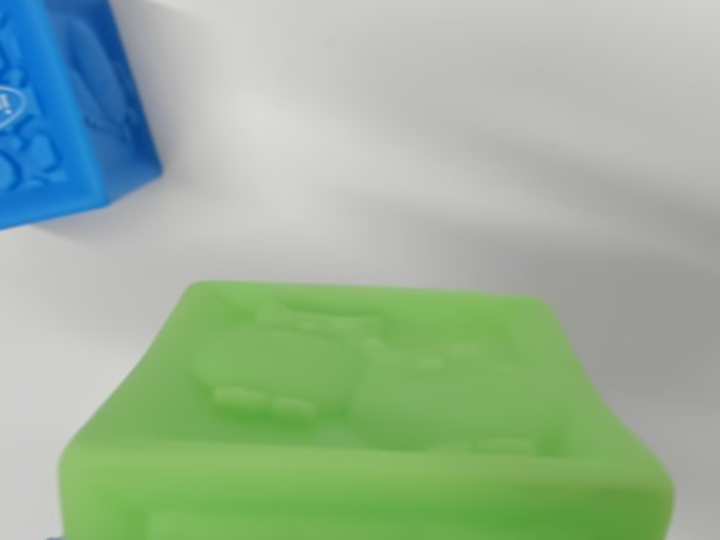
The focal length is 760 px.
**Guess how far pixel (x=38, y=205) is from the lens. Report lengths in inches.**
7.1 inches.

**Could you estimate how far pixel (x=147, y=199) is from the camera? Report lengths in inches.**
9.0 inches.

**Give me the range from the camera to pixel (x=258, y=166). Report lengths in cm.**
22.7 centimetres.

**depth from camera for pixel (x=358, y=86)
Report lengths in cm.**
22.0 centimetres.

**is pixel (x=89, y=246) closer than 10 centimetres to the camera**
No.

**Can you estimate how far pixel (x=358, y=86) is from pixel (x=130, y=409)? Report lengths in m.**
0.160 metres.

